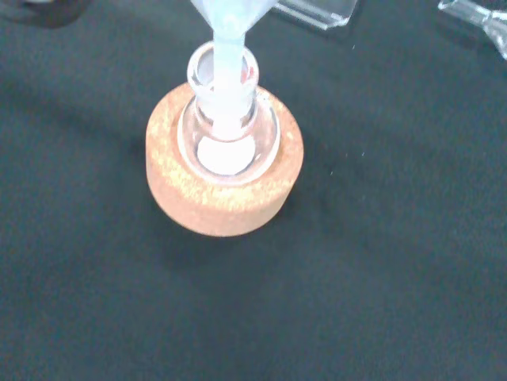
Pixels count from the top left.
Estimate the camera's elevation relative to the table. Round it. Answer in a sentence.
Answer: It's 0.22 m up.
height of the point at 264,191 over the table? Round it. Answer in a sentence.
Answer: Its height is 0.03 m.
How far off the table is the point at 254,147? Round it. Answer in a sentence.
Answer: Its height is 0.03 m.
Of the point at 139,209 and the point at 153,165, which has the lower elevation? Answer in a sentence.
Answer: The point at 139,209 is lower.
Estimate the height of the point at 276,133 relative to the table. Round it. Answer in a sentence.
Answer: Its height is 0.03 m.
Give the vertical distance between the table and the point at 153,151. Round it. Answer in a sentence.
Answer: It's 0.03 m up.
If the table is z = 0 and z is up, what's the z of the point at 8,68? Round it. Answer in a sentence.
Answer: It's 0.00 m up.
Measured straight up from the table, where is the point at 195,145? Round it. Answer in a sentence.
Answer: Its height is 0.03 m.
